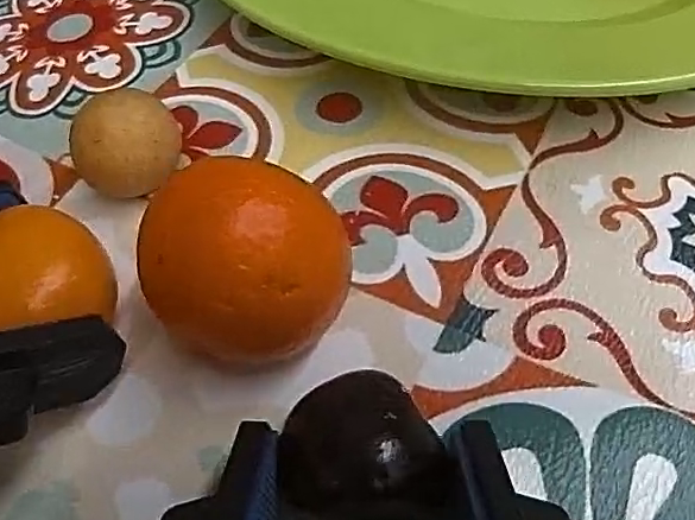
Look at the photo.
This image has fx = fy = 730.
Operator: From the camera's view, which way should the dark fruit at pixel column 355, row 457 not be slid if it is meant to get closer to the orange at pixel column 244, row 259 sideways: right or left?
Robot: Right.
Operator: In the camera's view, should the gripper head right or left to get from the orange at pixel column 244, row 259 to the dark fruit at pixel column 355, row 457?
Robot: Right.
